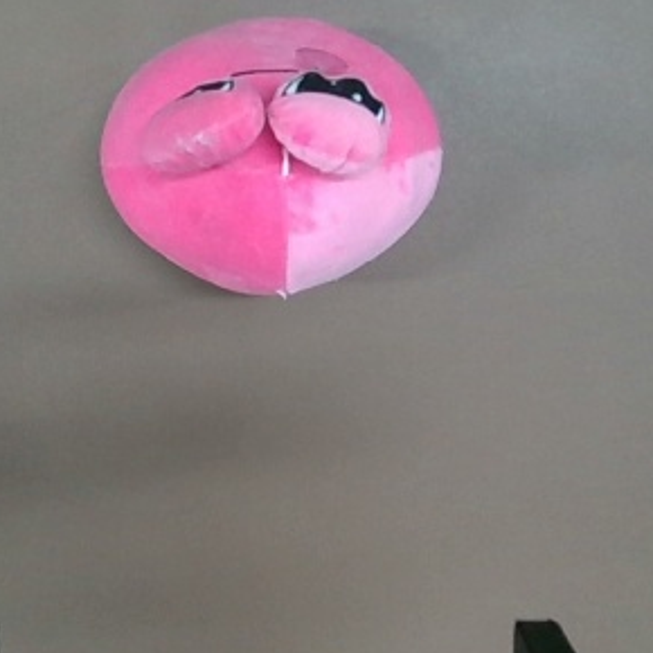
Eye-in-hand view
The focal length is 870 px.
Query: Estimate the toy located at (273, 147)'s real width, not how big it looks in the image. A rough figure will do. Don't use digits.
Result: eighteen centimetres
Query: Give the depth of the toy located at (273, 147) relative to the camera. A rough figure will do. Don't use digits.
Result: forty-two centimetres
